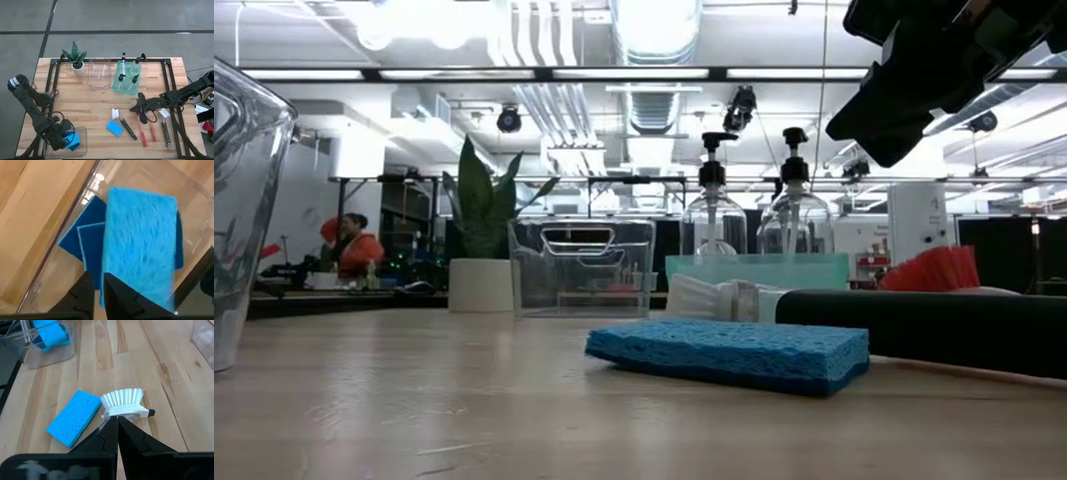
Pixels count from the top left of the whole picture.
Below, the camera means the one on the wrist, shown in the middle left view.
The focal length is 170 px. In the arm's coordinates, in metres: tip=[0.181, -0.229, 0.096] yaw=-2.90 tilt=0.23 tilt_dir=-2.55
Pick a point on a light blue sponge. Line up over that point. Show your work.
Light blue sponge: at (141, 243)
Where the gripper would land: (83, 253)
Gap right in the image ~ 0.044 m
Gap up in the image ~ 0.014 m
Image right, in the arm's axes = (cos(yaw), sin(yaw)) = (cos(-2.90), sin(-2.90)) = (-0.971, -0.239)
Image up, in the arm's axes = (-sin(yaw), cos(yaw)) = (0.239, -0.971)
Move = gap right * image right + gap up * image up = 0.044 * (-0.971, -0.239) + 0.014 * (0.239, -0.971) = (-0.039, -0.024) m
New position = tip + move = (0.181, -0.229) + (-0.039, -0.024) = (0.142, -0.253) m
Distance to move = sqrt((-0.039)**2 + (-0.024)**2) = 0.046 m
Lined up to begin with (within 0.02 m)? 0.046 >= 0.02, so no
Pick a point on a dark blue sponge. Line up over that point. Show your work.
Dark blue sponge: at (83, 243)
Where the gripper would land: (83, 253)
Gap right in the image ~ 0.001 m
Gap up in the image ~ 0.009 m
Image right, in the arm's axes = (cos(yaw), sin(yaw)) = (cos(-2.90), sin(-2.90)) = (-0.971, -0.239)
Image up, in the arm's axes = (-sin(yaw), cos(yaw)) = (0.239, -0.971)
Move = gap right * image right + gap up * image up = 0.001 * (-0.971, -0.239) + 0.009 * (0.239, -0.971) = (0.001, -0.009) m
New position = tip + move = (0.181, -0.229) + (0.001, -0.009) = (0.182, -0.238) m
Distance to move = sqrt(0.001**2 + (-0.009)**2) = 0.009 m
Lined up to begin with (within 0.02 m)? 0.009 < 0.02, so yes
